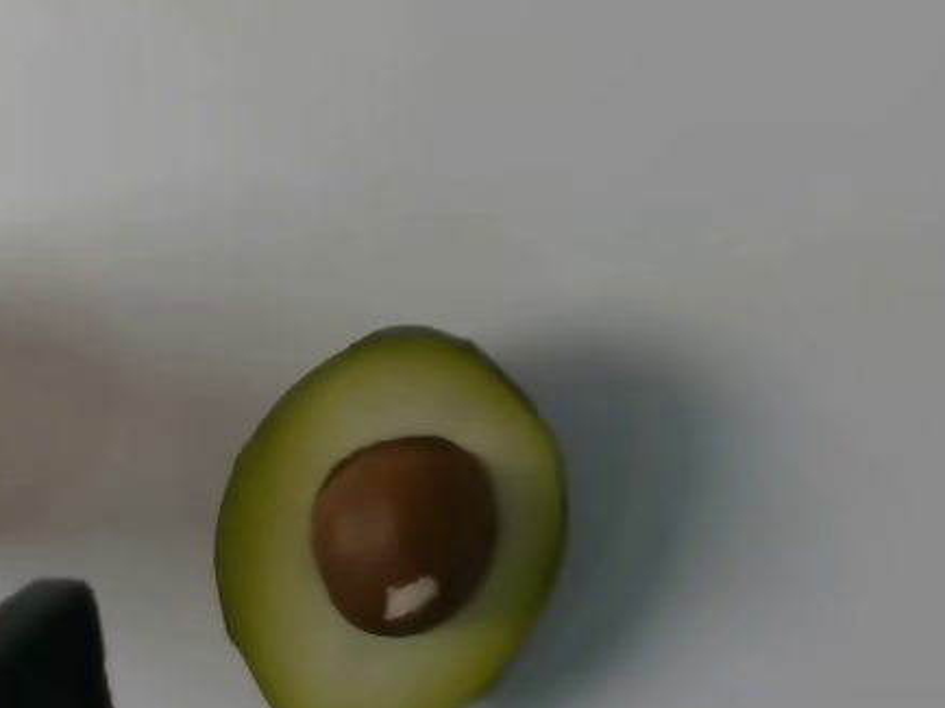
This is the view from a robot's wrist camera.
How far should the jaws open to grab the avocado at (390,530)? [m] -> approx. 0.073 meters
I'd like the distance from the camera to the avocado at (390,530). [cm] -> approx. 23.8 centimeters
